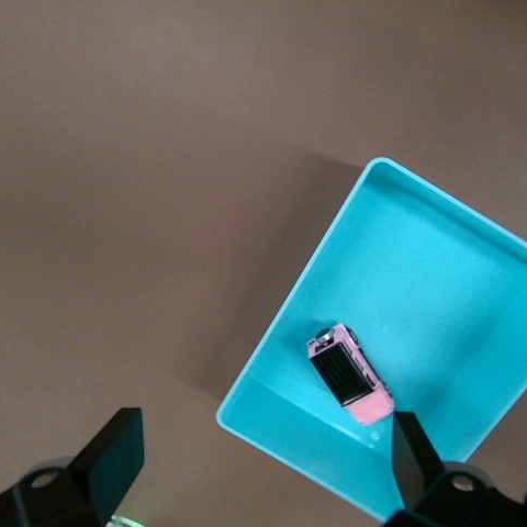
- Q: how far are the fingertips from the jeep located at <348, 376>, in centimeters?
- around 31.9 cm
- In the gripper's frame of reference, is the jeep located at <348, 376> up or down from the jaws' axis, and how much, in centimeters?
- down by 9.8 cm
